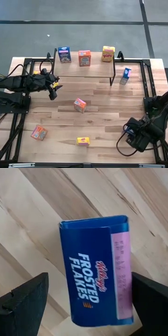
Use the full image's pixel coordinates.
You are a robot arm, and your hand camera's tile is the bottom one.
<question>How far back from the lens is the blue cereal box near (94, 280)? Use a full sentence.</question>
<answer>Looking through the camera, the blue cereal box near (94, 280) is about 9 centimetres away.</answer>
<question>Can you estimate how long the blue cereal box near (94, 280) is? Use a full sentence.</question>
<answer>Lengthwise, the blue cereal box near (94, 280) comes in at around 7 centimetres.</answer>
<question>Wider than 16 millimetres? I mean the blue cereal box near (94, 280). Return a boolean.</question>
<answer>True</answer>
